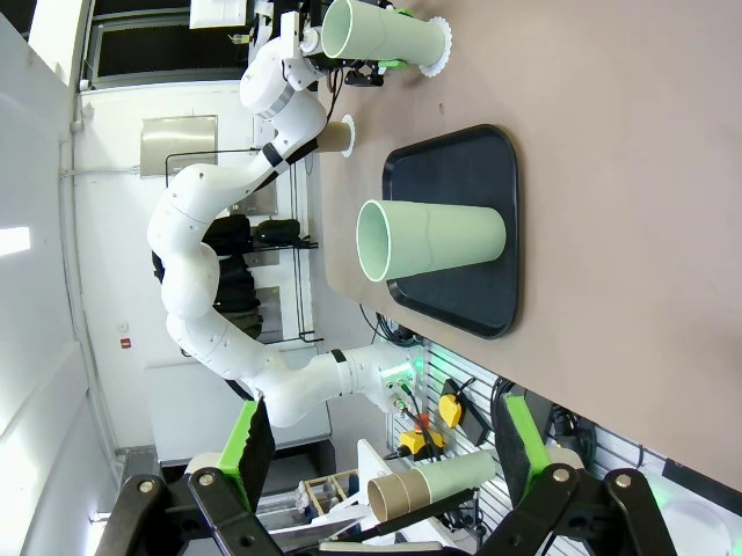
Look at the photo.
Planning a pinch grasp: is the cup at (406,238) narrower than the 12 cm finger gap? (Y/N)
Y
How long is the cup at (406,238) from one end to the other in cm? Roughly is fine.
Approximately 17 cm
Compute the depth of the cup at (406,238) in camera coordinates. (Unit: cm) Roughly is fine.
Approximately 41 cm
